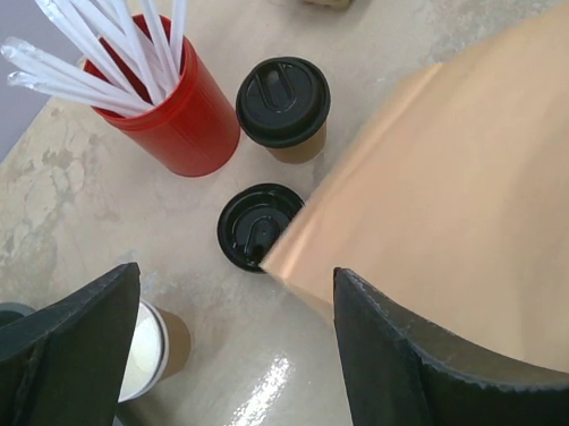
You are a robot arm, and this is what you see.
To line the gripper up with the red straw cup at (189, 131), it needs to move 5.6cm left.
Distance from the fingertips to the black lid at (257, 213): 30.7cm.
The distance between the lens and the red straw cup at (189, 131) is 42.1cm.
